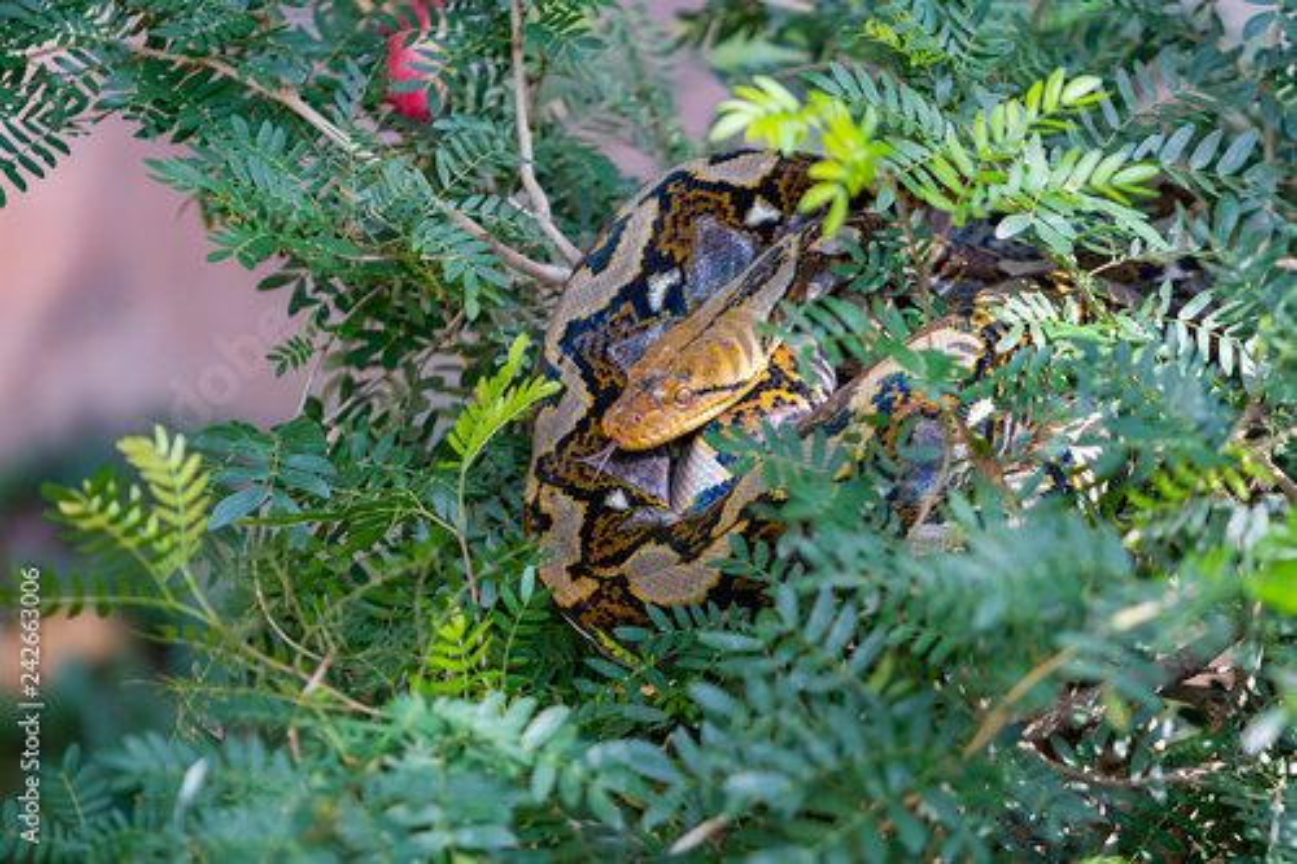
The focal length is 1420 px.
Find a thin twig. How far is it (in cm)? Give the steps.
Pixel: (364, 154)
Edge pixels: (136, 45), (566, 273)
Apparent span = sqrt((566 - 136)^2 + (273 - 45)^2) = 487 px
Real span ≈ 24.0 cm
Depth = focal length * real span / apparent span = 1420 * 24.0 / 487 = 70.0 cm
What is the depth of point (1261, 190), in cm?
59.3
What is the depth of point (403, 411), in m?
0.731
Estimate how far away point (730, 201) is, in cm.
80.5
